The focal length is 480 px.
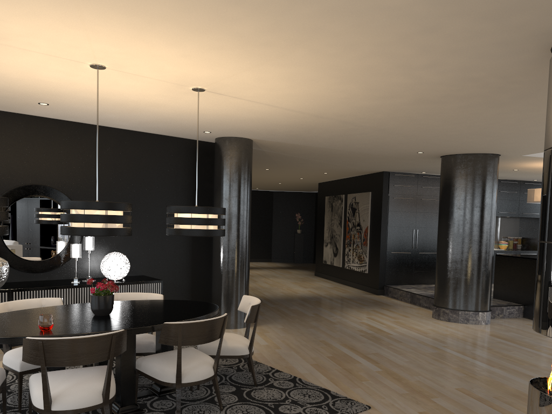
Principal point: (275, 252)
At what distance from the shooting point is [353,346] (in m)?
6.08

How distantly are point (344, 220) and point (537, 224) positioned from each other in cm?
478

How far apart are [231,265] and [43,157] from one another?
9.03ft

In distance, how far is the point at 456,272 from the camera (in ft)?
25.4

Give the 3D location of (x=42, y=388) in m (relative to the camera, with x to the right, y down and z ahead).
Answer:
(-1.54, 0.90, 3.14)

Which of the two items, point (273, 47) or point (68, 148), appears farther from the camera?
point (68, 148)

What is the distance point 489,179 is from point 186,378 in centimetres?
603

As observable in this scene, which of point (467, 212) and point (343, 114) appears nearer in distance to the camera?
point (343, 114)

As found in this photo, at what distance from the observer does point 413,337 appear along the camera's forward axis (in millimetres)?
6666

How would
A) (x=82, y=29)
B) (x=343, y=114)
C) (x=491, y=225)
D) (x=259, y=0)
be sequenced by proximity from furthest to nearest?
(x=491, y=225) → (x=343, y=114) → (x=82, y=29) → (x=259, y=0)

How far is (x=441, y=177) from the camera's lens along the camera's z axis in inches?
314

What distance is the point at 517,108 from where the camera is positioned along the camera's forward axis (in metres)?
4.65

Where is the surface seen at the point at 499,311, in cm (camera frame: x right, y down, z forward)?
(388, 103, 825)

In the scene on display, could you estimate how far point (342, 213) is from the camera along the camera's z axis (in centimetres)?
1231

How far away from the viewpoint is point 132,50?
11.0 feet

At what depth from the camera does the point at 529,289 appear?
827 centimetres

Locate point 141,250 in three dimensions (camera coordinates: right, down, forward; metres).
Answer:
(-1.86, -0.03, 6.59)

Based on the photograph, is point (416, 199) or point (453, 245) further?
point (416, 199)

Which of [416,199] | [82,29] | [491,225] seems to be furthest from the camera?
[416,199]

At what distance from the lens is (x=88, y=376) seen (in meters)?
3.35

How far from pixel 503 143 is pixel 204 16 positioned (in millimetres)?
5250

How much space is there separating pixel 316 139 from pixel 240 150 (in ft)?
3.54

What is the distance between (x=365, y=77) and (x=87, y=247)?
3887 mm
